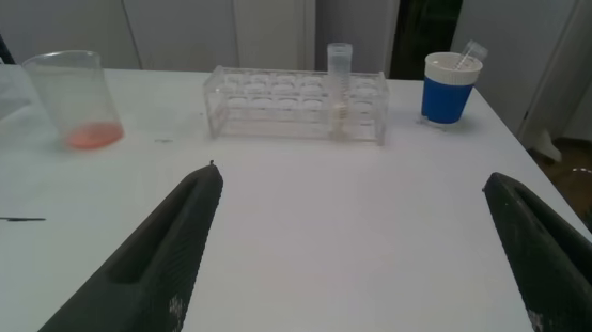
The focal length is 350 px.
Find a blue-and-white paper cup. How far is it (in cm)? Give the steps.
Position in the image: (449, 83)
Opposite edges: (449, 123), (454, 53)
Size in the image = √((454 − 449)² + (123 − 53)²) = 70 px
Real size ≈ 10.3 cm
Depth = focal length × real size ÷ size in the image = 350 × 10.3 ÷ 70 = 51.5 cm
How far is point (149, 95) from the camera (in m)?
0.58
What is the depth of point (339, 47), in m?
0.44
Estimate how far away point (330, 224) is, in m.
0.35
